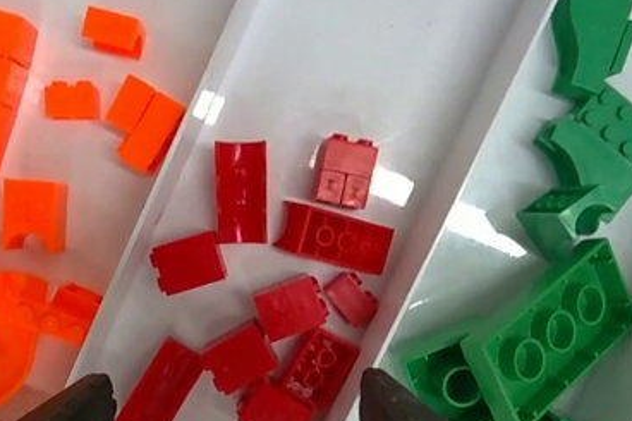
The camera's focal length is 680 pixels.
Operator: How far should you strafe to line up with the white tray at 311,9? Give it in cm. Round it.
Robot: 2cm right
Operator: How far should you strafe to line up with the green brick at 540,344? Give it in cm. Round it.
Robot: 9cm right
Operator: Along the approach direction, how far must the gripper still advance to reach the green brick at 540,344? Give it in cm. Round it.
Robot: roughly 4cm
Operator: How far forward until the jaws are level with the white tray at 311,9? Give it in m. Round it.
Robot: roughly 0.13m
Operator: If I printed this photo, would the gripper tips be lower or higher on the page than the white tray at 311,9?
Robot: lower
